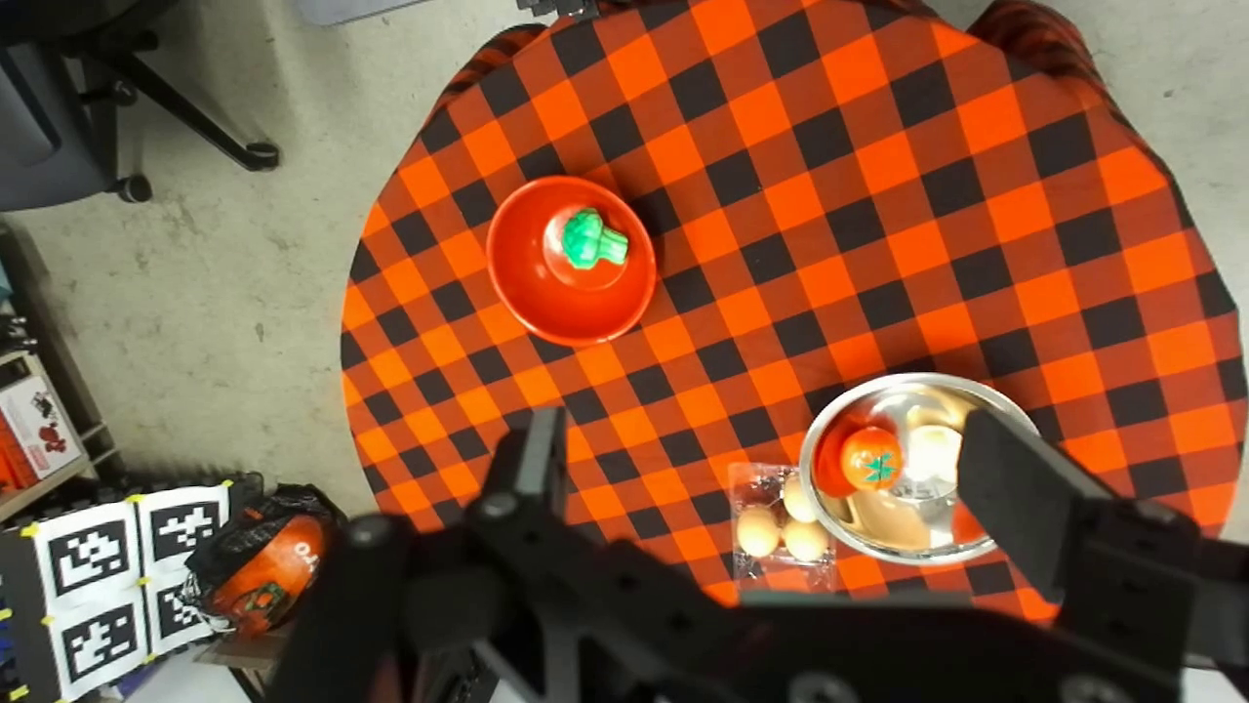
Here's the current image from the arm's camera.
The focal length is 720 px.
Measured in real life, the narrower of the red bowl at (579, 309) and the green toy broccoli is the green toy broccoli.
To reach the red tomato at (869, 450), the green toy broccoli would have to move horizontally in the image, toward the right.
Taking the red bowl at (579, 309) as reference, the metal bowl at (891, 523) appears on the right side in the photo.
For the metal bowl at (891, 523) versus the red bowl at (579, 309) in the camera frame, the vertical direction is down.
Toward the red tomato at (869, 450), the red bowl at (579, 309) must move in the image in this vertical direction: down.
